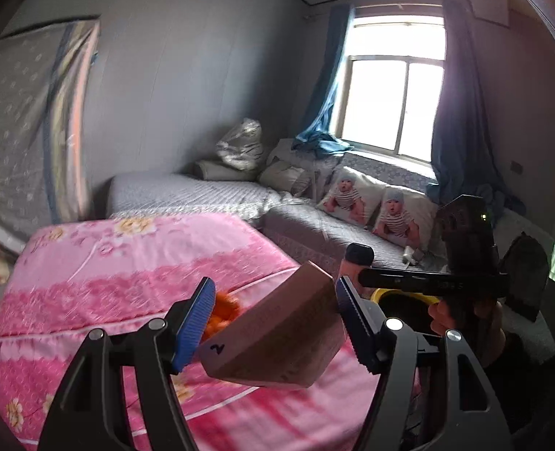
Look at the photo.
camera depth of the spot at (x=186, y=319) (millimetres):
82
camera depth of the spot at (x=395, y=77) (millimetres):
1633
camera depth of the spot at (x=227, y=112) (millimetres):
1984
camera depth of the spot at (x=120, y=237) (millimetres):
469
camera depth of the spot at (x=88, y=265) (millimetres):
337
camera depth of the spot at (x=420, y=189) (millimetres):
1305
